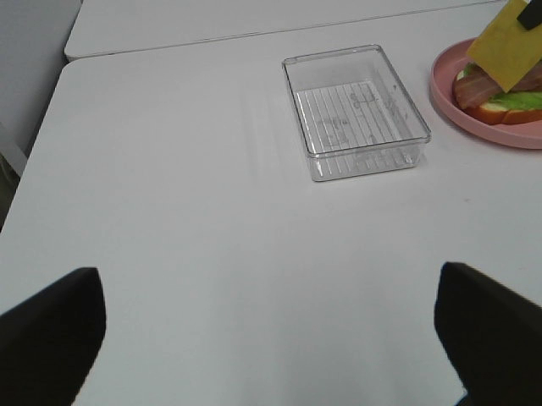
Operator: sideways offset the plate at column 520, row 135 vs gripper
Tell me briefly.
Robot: Just about 28.1 centimeters right.
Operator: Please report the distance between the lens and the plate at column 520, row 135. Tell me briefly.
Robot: Roughly 46.4 centimeters from the viewpoint.
